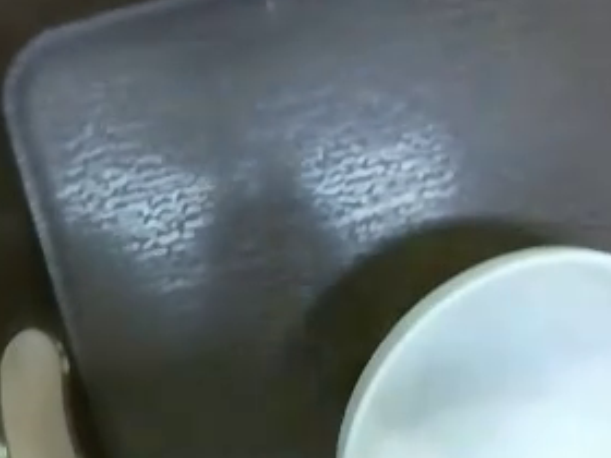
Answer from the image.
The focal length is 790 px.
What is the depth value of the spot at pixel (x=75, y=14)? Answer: Approx. 0.214 m.
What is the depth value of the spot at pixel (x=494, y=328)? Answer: Approx. 0.232 m.
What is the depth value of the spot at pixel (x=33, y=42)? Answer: Approx. 0.215 m.
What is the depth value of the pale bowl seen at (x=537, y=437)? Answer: Approx. 0.232 m.
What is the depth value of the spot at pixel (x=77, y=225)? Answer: Approx. 0.224 m.
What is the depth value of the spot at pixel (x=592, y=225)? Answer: Approx. 0.241 m.
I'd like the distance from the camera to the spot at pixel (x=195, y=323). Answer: Approx. 0.232 m.
